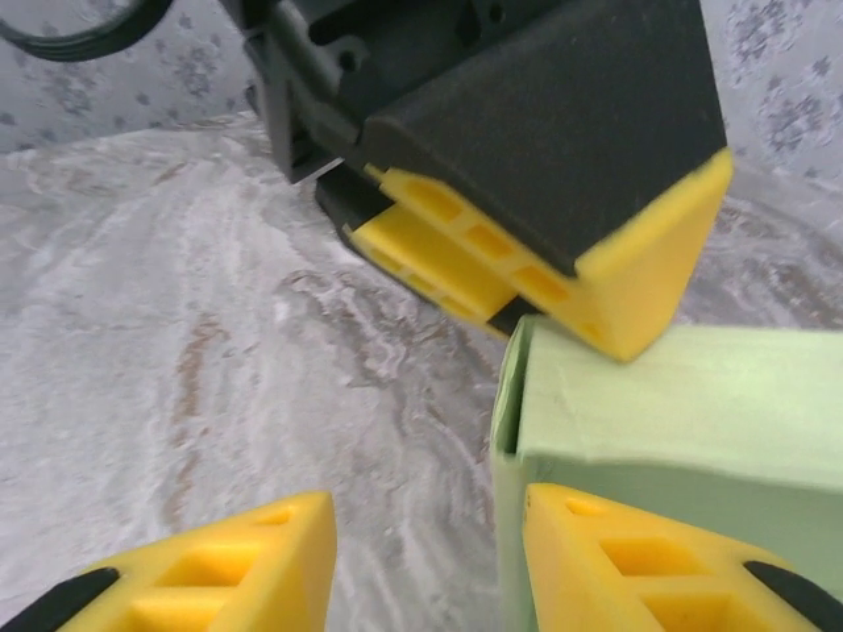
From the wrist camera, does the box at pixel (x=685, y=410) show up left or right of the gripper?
right
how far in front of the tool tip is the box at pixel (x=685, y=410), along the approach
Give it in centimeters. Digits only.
0.8
